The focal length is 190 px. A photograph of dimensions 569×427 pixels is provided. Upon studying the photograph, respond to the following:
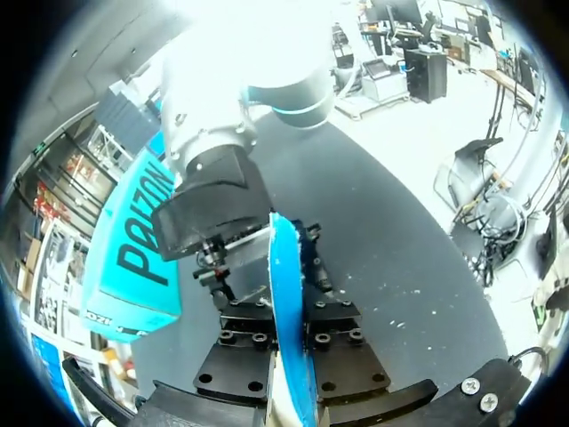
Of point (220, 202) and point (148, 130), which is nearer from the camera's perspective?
point (220, 202)

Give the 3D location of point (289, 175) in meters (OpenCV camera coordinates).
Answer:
(-0.001, -0.071, 0.303)

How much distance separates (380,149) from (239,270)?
1320 mm

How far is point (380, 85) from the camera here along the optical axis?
1.191m

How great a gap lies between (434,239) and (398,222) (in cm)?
4.9

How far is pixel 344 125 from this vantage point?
1.467m

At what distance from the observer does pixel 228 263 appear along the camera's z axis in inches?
5.91

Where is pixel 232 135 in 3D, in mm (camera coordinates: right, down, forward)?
(-48, -69, 141)

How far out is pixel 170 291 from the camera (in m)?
0.254

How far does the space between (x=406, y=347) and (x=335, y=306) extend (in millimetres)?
130

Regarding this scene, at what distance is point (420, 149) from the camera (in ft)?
3.421

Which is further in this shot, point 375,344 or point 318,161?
point 318,161

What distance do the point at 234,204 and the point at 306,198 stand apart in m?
0.172

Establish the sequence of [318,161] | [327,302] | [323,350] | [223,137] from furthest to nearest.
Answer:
[318,161]
[223,137]
[327,302]
[323,350]

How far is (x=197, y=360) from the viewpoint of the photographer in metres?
0.196

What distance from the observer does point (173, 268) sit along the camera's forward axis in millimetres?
293

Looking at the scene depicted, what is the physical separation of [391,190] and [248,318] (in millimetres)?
222

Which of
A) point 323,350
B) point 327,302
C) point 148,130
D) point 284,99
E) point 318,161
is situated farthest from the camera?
point 148,130

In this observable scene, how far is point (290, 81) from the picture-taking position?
160 mm

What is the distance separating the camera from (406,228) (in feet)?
0.611

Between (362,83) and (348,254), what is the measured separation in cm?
183.7

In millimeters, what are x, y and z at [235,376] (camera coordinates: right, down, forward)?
(-19, 53, 45)

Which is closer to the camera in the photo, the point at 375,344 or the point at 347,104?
the point at 375,344
